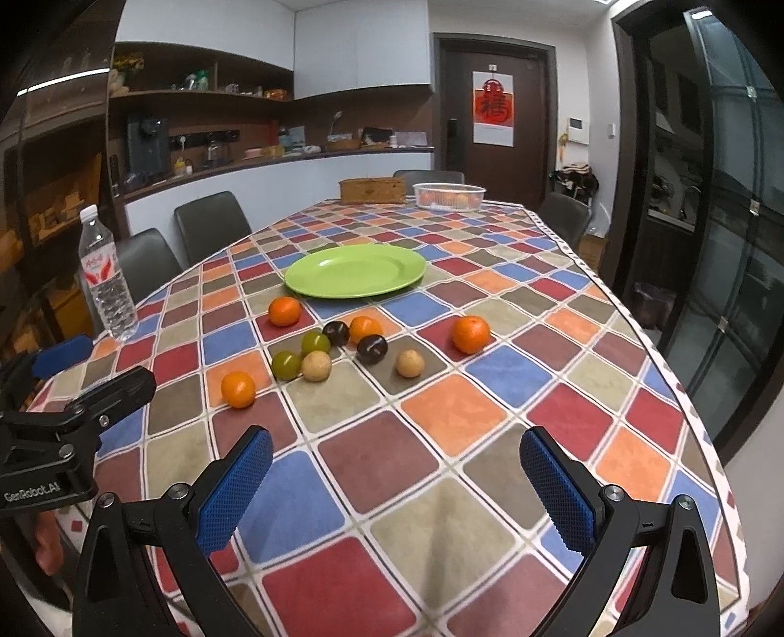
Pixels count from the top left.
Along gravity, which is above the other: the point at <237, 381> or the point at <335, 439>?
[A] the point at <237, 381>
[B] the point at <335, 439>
[A]
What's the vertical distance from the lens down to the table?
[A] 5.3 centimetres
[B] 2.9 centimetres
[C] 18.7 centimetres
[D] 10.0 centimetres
[C]
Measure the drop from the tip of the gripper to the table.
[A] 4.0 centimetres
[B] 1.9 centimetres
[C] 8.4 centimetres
[C]
